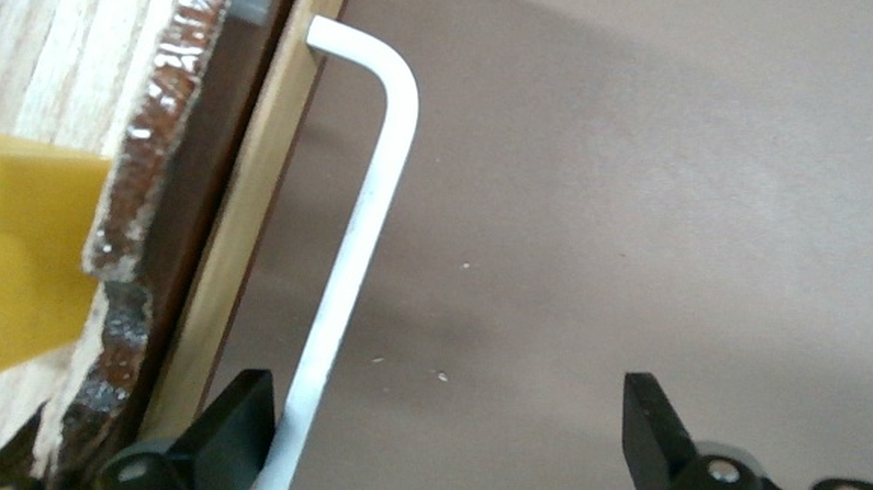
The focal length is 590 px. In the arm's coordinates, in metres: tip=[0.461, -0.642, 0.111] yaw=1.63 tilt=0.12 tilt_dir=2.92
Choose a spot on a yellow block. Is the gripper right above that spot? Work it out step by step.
Yellow block: at (50, 183)
Where the gripper would land: (458, 318)
Gap right in the picture ≈ -0.080 m
Gap up in the picture ≈ 0.062 m
Picture right, in the arm's axes = (cos(yaw), sin(yaw)) = (cos(1.63), sin(1.63)) = (-0.059, 0.998)
Picture up, in the arm's axes = (-sin(yaw), cos(yaw)) = (-0.998, -0.059)
Move = gap right × picture right + gap up × picture up = -0.080 × (-0.059, 0.998) + 0.062 × (-0.998, -0.059) = (-0.057, -0.083) m
New position = tip + move = (0.461, -0.642) + (-0.057, -0.083) = (0.404, -0.725) m
Distance to move = √((-0.057)² + (-0.083)²) = 0.101 m
Lined up (within 0.02 m)? 0.101 ≥ 0.02, so no
